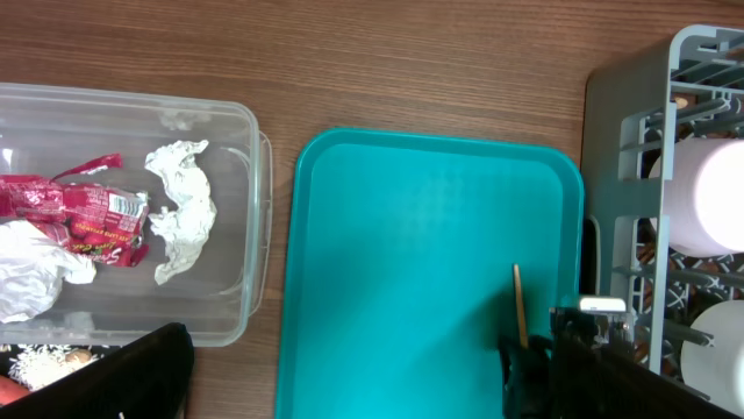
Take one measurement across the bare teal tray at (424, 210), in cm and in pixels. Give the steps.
Actual span ≈ 30.3 cm
Edge pixels: (287, 271), (575, 293)
Span in pixels = √((575 − 287)² + (293 − 271)²) = 289 px
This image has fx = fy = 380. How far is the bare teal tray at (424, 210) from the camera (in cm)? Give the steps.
Depth = focal length × actual span ÷ span in pixels = 380 × 30.3 ÷ 289 = 39.8 cm
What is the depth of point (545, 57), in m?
0.42
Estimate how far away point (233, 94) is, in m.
0.39
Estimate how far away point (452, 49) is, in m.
0.41
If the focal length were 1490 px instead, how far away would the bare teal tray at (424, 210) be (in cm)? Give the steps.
Depth = focal length × actual span ÷ span in pixels = 1490 × 30.3 ÷ 289 = 156.2 cm
